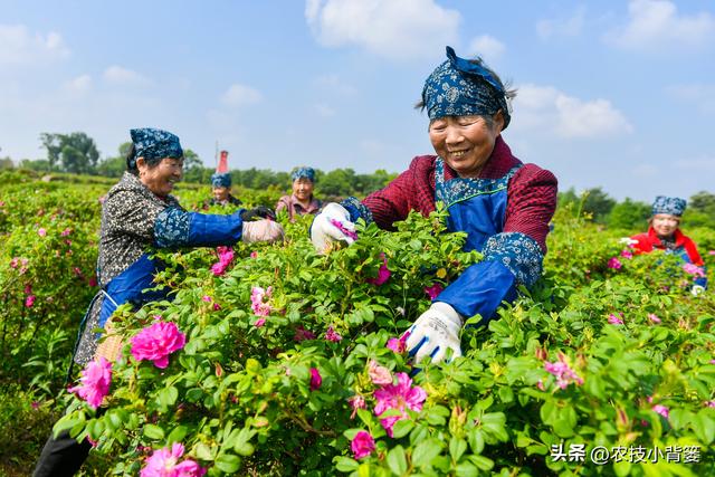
Prompt: The white glove @ (x=435, y=333) — how wide is it in reality?
Response: About 0.11 metres.

Prompt: Give me the range from the camera to the blue patterned headscarf @ (x=464, y=91).
Response: About 1.53 metres.

Prompt: what is distance of the blue sleeve cover @ (x=495, y=276) to the camera
Response: About 1.31 metres.

